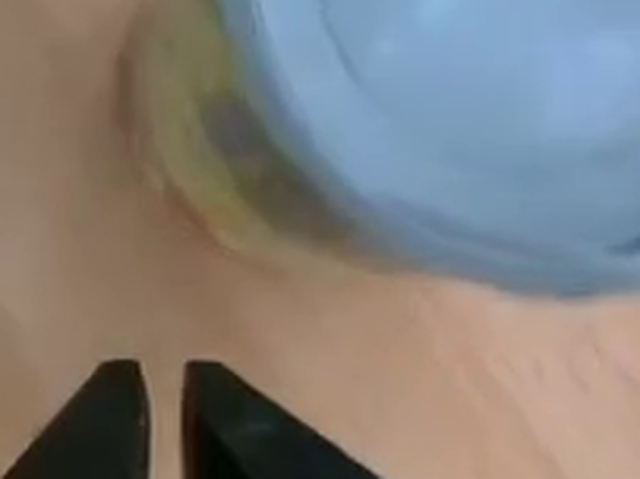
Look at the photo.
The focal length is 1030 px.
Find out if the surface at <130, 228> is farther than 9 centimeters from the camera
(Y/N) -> Y
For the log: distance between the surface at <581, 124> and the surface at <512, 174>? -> Approx. 0.8 centimeters
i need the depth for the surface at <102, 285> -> Approx. 17.0 centimeters
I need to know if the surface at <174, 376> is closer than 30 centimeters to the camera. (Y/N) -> Y
